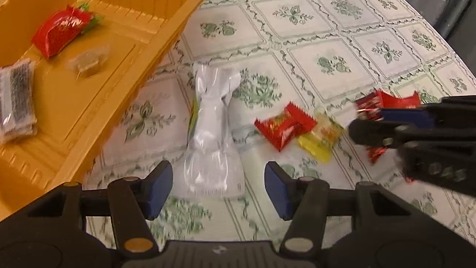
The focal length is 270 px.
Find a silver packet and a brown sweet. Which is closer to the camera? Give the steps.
Silver packet: pixel (214, 132), depth: about 19.8 cm
Brown sweet: pixel (89, 60), depth: about 23.7 cm
Depths: 19.8 < 23.7
Closer to the camera: silver packet
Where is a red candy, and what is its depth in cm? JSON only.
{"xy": [61, 31], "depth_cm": 24.3}
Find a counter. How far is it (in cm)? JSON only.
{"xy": [337, 33], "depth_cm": 31.1}
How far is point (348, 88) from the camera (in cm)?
25.9
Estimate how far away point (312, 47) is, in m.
0.289
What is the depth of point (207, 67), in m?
0.230
